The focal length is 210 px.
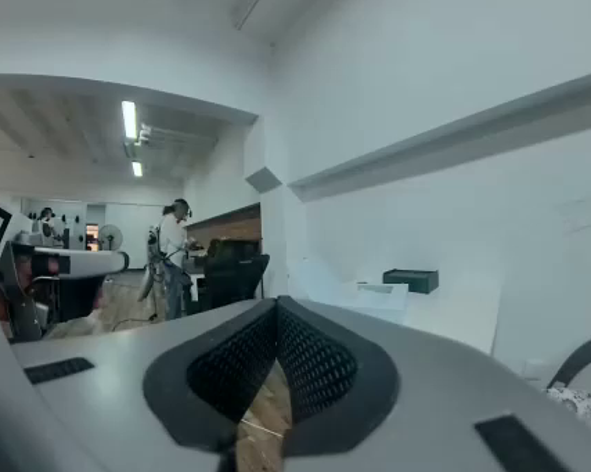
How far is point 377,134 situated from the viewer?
1.00 meters

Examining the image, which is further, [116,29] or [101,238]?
[101,238]

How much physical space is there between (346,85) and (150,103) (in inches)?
60.52

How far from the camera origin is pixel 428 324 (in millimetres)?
1012

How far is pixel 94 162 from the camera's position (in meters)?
4.36

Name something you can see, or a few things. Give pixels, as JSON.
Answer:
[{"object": "green box", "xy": [408, 283]}]

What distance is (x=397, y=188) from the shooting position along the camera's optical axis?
110.9 cm

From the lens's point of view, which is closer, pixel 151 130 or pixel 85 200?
pixel 151 130

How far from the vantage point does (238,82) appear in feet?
4.90

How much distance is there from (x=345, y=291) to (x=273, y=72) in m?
2.11

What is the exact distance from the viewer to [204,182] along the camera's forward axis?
4.06 metres

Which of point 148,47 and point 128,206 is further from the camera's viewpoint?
point 128,206

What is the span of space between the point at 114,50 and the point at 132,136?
8.142 ft

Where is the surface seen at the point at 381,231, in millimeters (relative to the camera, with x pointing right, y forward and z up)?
(509, 1218, 14)

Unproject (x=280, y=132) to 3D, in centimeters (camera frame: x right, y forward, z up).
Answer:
(-12.3, 165.0, 89.1)

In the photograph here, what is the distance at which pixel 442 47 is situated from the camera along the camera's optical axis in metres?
0.63

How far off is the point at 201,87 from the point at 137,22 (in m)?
0.88

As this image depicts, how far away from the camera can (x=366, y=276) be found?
1320 mm
